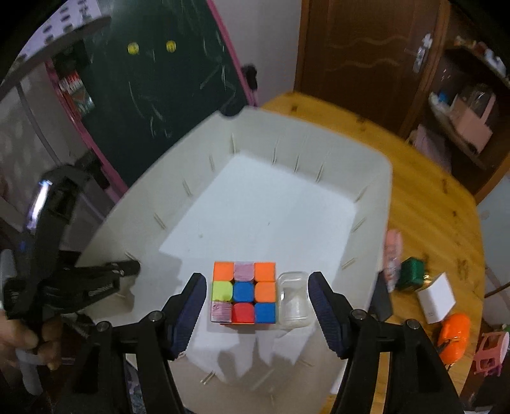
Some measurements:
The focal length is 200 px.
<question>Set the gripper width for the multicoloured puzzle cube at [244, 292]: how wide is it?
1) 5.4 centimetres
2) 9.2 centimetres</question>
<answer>1</answer>
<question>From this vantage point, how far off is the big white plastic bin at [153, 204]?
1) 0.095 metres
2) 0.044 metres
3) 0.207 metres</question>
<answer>3</answer>
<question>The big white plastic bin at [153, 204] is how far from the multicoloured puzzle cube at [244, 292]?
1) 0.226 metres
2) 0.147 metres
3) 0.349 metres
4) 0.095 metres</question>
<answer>2</answer>
